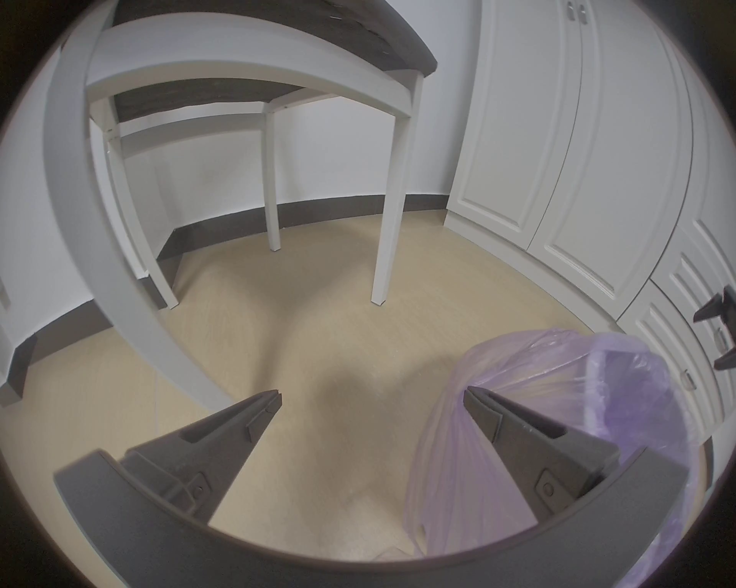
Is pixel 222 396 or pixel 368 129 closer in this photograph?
pixel 222 396

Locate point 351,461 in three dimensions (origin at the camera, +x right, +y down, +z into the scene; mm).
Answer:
(-21, 213, 208)

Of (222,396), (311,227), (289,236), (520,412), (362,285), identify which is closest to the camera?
(520,412)

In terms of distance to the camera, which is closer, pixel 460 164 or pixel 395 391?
pixel 395 391

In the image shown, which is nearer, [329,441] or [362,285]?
[329,441]

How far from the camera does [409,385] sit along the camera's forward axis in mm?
299

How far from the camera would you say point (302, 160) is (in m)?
0.58

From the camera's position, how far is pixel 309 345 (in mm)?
338

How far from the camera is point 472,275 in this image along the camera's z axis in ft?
1.90

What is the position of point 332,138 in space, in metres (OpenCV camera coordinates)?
(-0.122, -0.554, 0.579)

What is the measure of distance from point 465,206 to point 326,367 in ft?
2.62

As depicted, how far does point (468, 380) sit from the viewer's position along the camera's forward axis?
30.8cm

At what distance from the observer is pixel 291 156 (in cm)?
55.2

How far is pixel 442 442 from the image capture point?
232 millimetres

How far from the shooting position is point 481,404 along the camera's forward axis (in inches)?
2.89

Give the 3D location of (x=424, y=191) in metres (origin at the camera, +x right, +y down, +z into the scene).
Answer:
(0.304, -0.551, 0.961)

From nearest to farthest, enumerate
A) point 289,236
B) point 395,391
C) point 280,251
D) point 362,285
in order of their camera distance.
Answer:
point 395,391 → point 362,285 → point 280,251 → point 289,236

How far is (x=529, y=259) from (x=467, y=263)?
0.25m

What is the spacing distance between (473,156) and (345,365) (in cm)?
85.1

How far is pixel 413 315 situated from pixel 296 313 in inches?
9.61

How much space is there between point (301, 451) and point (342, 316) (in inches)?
9.87

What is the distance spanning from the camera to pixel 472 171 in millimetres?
649

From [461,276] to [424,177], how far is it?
0.64 m
